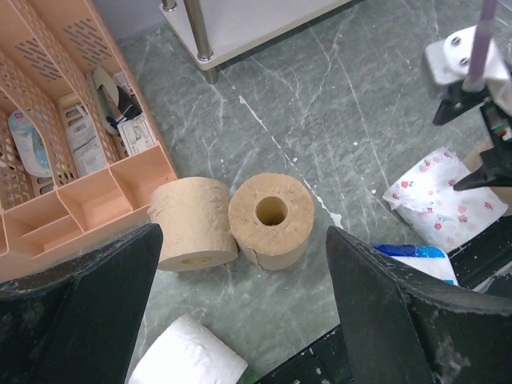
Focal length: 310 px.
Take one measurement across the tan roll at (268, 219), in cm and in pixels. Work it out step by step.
Actual size: about 10.9 cm
Endpoints: (228, 208), (311, 231)
Size in the image = sqrt((311 - 228)^2 + (231 - 208)^2) = 86 px
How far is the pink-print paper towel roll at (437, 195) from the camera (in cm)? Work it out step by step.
Actual size: about 11.4 cm
Endpoints: (410, 169), (477, 233)
Size in the image = sqrt((477 - 410)^2 + (233 - 169)^2) = 93 px
Depth = focal length * actual size / size in the image = 310 * 11.4 / 93 = 38.0 cm
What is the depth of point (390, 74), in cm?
61.2
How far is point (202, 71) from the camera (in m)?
0.641
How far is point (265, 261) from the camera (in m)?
0.423
